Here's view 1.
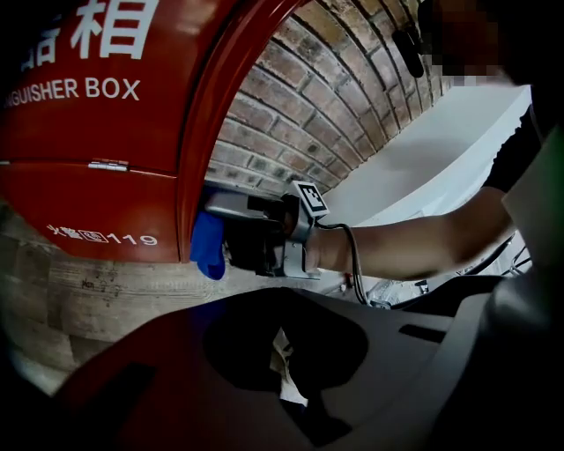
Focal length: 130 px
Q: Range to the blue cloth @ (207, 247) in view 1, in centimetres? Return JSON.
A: {"answer_cm": 14.9}
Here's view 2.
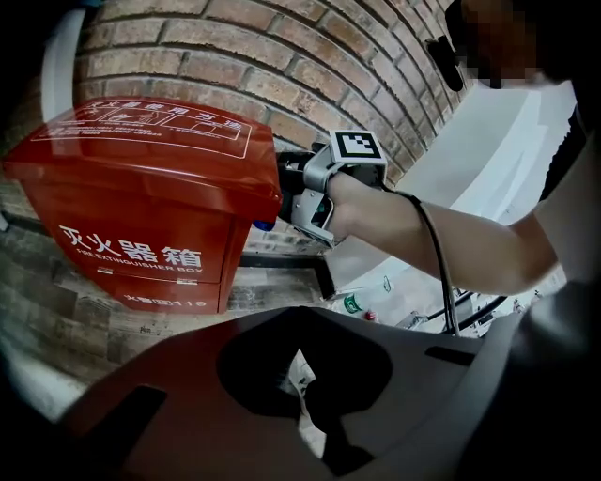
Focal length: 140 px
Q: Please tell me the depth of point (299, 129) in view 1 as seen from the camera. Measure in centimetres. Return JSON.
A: {"answer_cm": 29.3}
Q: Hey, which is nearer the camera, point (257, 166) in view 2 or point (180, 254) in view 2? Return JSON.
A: {"answer": "point (257, 166) in view 2"}
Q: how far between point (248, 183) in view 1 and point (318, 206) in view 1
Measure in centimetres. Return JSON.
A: {"answer_cm": 29.5}
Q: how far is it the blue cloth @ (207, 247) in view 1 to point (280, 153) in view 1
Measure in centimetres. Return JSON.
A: {"answer_cm": 31.6}
